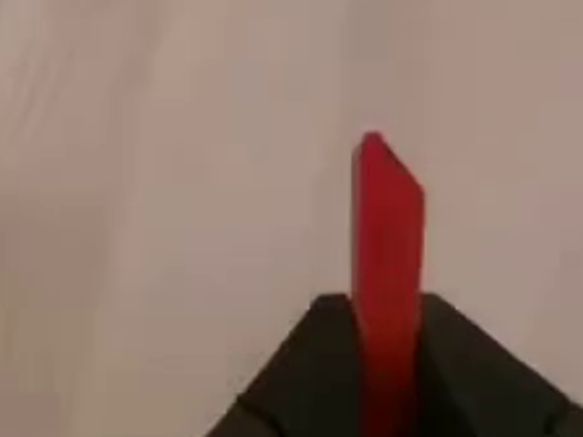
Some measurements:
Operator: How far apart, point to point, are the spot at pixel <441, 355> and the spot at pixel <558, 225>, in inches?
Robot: about 4.3 inches
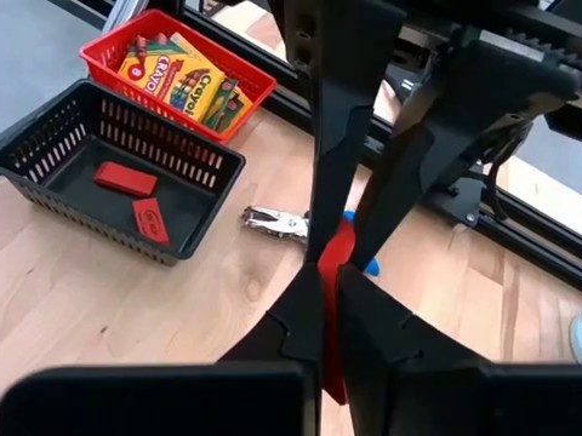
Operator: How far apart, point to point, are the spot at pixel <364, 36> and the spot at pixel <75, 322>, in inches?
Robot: about 10.9 inches
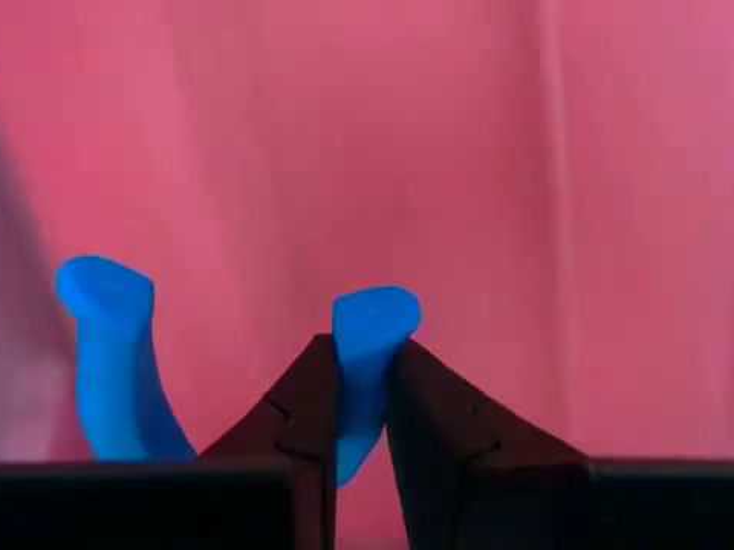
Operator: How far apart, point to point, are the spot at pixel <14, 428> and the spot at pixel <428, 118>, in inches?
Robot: about 6.1 inches
